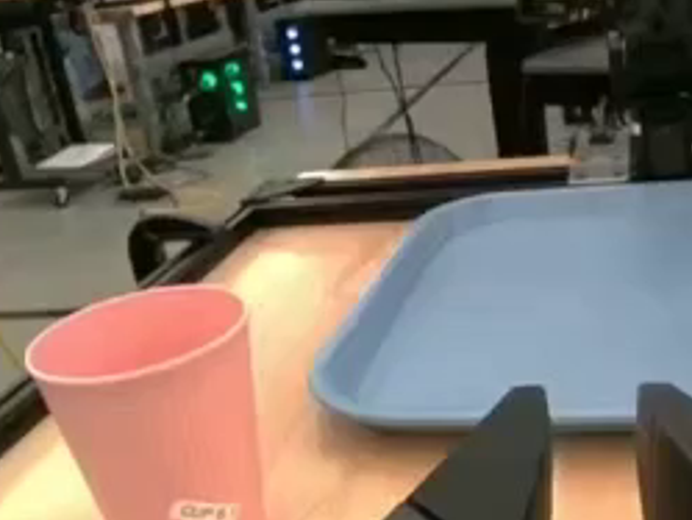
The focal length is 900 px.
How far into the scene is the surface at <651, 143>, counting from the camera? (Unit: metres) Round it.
0.71 metres
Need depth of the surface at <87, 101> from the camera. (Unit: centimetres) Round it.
499 centimetres
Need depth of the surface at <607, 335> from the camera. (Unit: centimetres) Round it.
52 centimetres
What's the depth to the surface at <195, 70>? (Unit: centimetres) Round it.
484 centimetres
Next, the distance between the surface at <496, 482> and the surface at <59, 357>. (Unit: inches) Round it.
13 inches
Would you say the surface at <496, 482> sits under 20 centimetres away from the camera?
Yep
